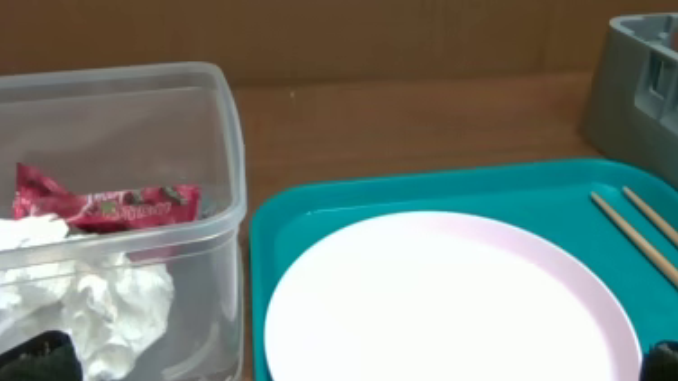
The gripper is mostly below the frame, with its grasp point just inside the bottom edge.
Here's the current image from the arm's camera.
Measure the sideways offset of the red sauce packet from the jaws. I need it in inches. Leave out the unit. Positive means right.
Answer: -5.9
How far forward along the gripper's axis does the red sauce packet sit relative to the gripper's fingertips in inches? Leave out the unit.
Answer: 8.7
On which side, left or right, of the fingers is the plate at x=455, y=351?
Answer: right
How far ahead of the fingertips, along the approach axis, is the plate in inches? Leave out the unit.
Answer: 6.2
